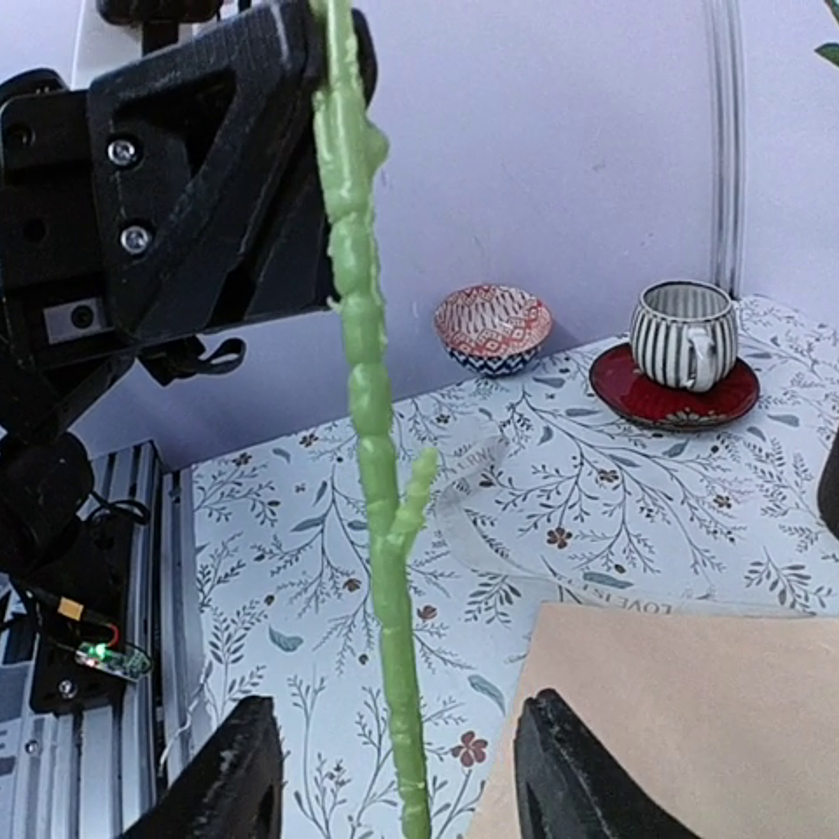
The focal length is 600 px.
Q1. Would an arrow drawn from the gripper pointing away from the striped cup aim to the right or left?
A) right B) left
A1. B)

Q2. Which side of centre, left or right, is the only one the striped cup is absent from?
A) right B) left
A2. B)

